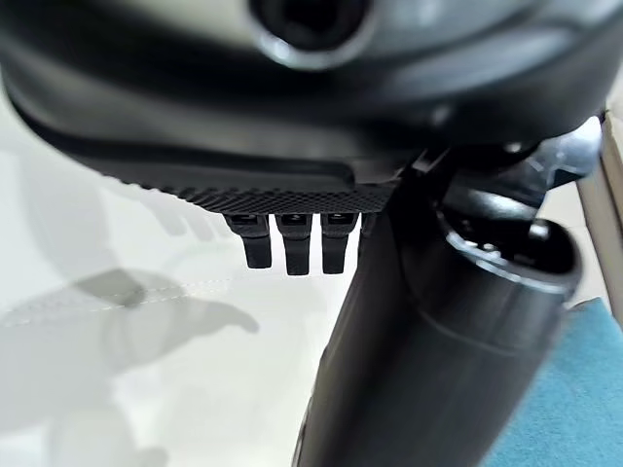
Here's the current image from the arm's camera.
the surface at (277,165) depth value ... 6.5 cm.
closer: the surface at (513,404) or the surface at (352,29) ... The surface at (352,29).
camera depth of the surface at (487,208) ... 6.2 cm.
3D distance between the surface at (581,110) and the surface at (352,29) ... 4.5 cm.
